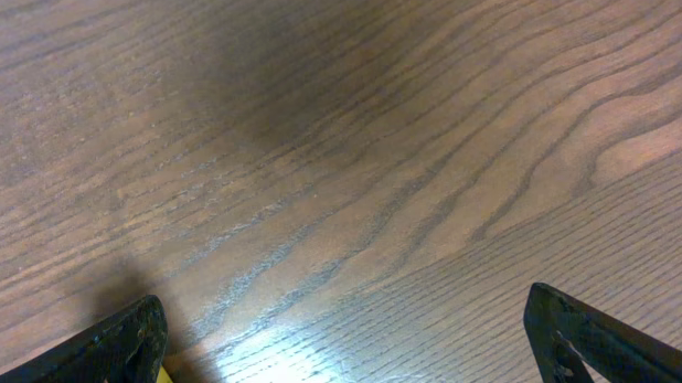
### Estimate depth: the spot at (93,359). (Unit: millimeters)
It's about 68 millimeters away.

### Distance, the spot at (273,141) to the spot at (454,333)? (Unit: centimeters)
Somewhere around 14.7 centimeters.

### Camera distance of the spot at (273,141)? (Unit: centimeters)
It's about 19.9 centimeters away.

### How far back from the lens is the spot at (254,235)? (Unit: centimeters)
It's 19.7 centimeters away.

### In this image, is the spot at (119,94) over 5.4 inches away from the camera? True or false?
True.

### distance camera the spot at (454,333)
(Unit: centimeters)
Maybe 20.1 centimeters.

